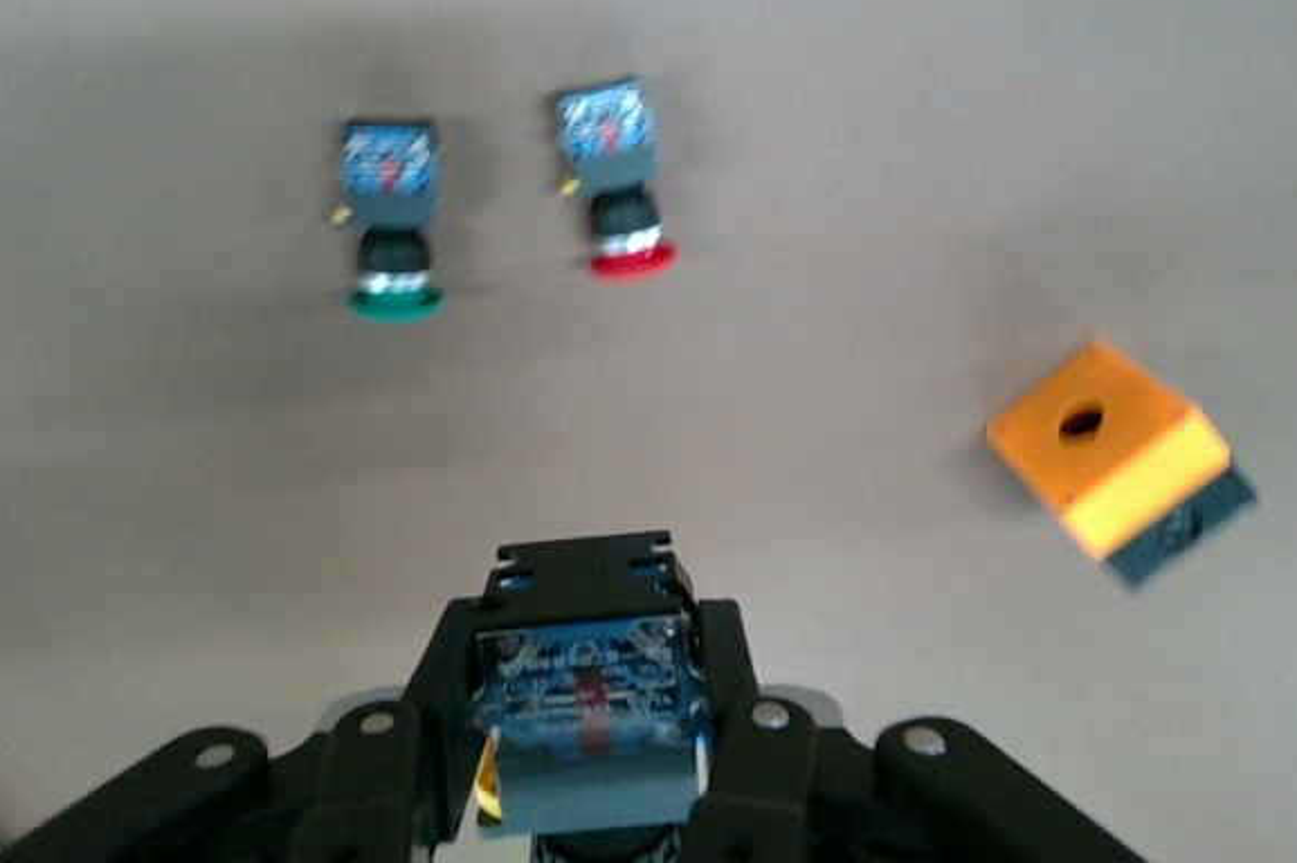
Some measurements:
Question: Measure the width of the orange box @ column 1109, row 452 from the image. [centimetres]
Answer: 7.4 cm.

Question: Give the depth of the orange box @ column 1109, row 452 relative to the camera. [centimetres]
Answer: 38.0 cm.

